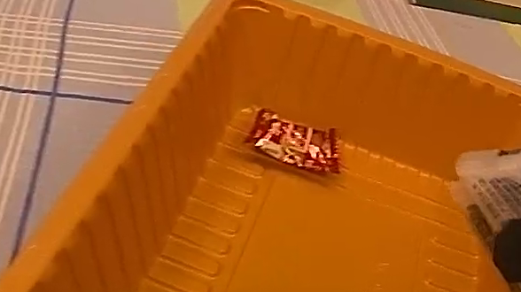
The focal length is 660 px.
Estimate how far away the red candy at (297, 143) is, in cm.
36.8
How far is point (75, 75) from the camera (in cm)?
39.8
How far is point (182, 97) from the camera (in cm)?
30.7
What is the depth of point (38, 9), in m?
0.446
